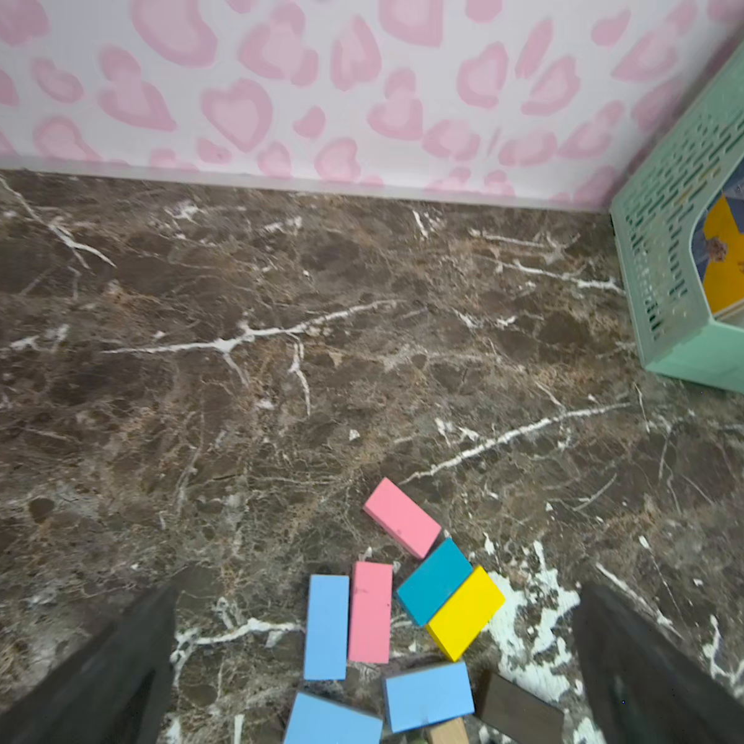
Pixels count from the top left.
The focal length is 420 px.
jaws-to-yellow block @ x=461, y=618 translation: Right by 2.5 inches, down by 8.3 inches, forward by 5.5 inches.
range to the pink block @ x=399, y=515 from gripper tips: 10.0 inches.
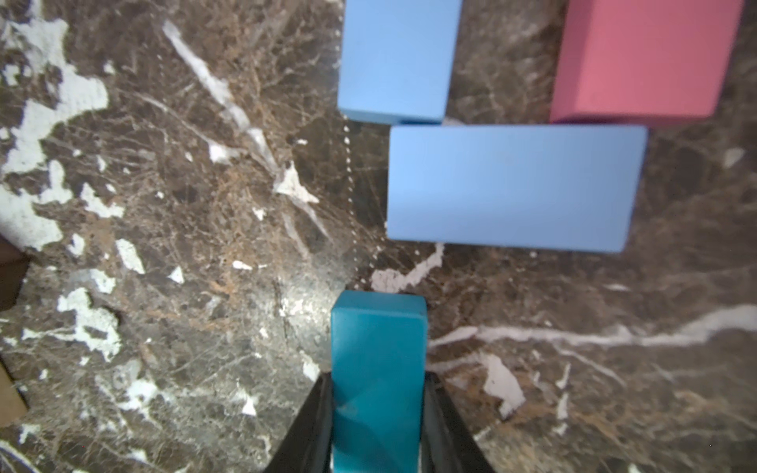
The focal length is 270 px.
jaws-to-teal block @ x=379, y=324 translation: Right by 0.0 inches, up by 1.1 inches, back by 0.0 inches.
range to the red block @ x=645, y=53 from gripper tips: 4.5 inches.
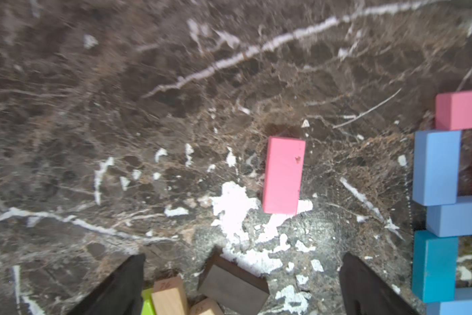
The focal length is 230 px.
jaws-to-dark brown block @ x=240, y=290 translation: Left by 0.1 inches, down by 4.5 inches, forward by 2.4 inches.
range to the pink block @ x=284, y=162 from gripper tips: 4.0 inches.
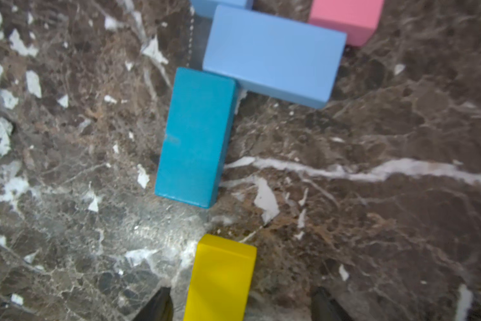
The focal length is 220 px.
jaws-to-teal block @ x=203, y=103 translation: Left by 0.7 inches, up by 2.8 inches, forward by 1.8 inches.
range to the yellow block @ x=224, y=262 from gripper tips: 0.7 inches.
